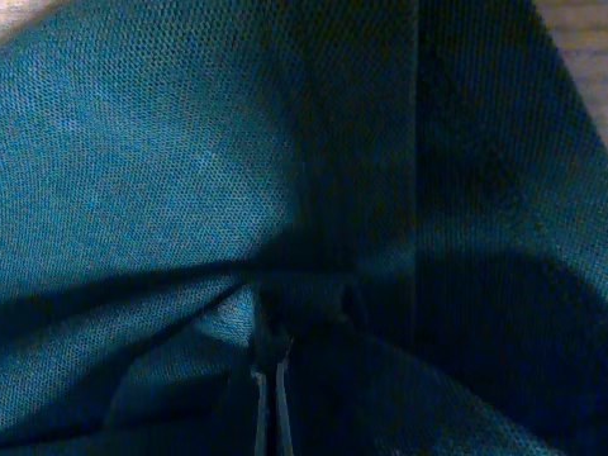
Q1. Depth estimate for the point at [238, 85], please. Answer in m.
A1. 0.082m

Q2. Need depth of the point at [79, 62] from the camera. Answer in m.
A2. 0.078m

Q3. Let me know the depth of the point at [118, 180]. Answer in m.
A3. 0.091m

Q4. Need depth of the point at [141, 98] from the camera. Answer in m.
A4. 0.082m

Q5. Please tell me the depth of the point at [150, 56] as seen from the camera. Answer in m.
A5. 0.078m

Q6. At what distance from the camera does the point at [156, 251] appear in m?
A6. 0.098m

Q7. What's the camera depth reading for the point at [112, 243] in m?
A7. 0.097m

